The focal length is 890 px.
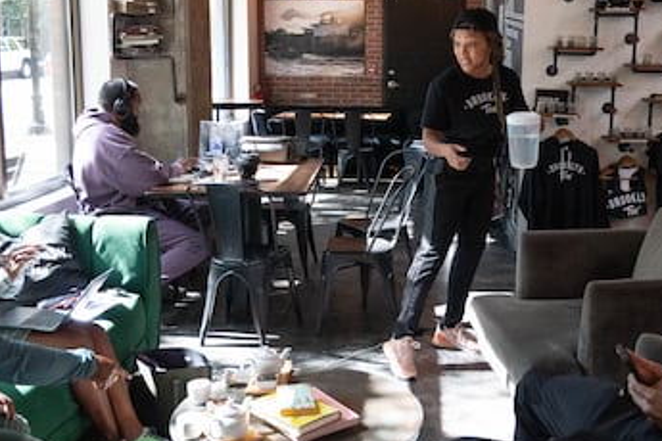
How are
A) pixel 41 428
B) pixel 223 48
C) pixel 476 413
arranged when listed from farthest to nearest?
pixel 223 48 > pixel 476 413 > pixel 41 428

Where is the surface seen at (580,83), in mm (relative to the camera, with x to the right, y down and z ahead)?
(1661, -914, 5903)

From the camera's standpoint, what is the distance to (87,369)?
7.96 feet

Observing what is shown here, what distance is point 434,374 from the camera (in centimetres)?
406

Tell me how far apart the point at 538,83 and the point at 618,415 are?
162 inches

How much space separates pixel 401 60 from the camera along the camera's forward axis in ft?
35.5

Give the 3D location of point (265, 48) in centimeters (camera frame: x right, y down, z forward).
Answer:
(-81, -213, 1104)

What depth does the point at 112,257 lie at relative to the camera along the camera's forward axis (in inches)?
152

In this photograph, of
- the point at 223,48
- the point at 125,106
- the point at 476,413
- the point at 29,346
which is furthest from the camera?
the point at 223,48

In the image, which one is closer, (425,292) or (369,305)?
(425,292)

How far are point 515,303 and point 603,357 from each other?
27.1 inches

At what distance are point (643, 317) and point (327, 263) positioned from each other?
201 centimetres

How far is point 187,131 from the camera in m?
6.63

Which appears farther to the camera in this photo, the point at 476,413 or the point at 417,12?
the point at 417,12

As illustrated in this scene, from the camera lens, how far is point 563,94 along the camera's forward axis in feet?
19.6

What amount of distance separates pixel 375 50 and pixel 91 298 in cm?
790

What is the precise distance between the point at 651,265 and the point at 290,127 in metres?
6.63

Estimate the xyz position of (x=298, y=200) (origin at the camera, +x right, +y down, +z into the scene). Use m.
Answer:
(-0.19, -0.12, 5.32)

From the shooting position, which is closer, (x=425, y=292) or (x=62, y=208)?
(x=425, y=292)

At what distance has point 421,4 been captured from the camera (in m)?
10.7

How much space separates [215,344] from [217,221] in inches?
24.6

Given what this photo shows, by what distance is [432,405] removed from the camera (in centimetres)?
375

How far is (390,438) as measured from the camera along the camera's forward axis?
256 cm
